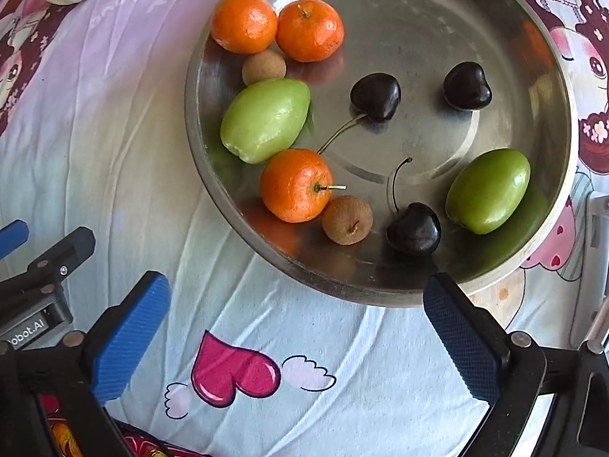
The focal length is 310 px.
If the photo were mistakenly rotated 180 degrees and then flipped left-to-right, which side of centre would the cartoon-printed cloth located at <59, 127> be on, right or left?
Left

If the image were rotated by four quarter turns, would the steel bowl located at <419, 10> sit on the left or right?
Right

